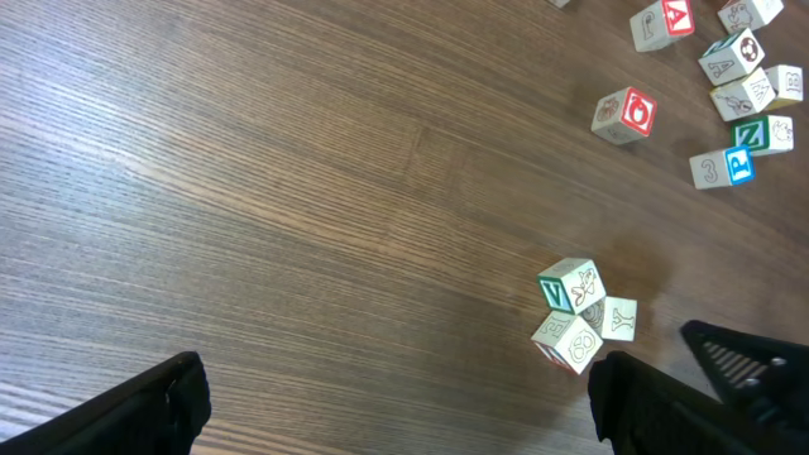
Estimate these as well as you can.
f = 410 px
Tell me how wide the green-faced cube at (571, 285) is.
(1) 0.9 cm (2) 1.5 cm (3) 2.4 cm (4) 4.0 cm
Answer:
(4)
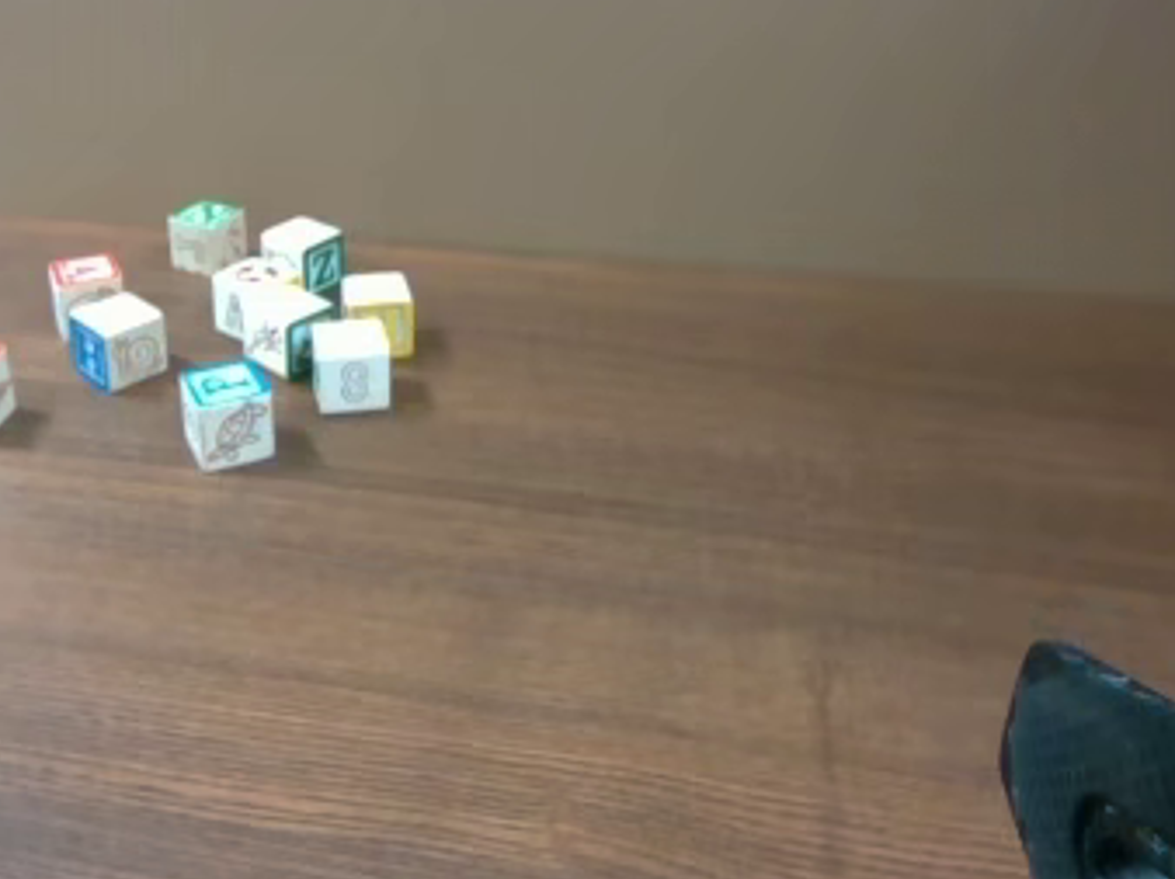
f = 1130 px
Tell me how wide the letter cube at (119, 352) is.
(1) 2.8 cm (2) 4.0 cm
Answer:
(2)
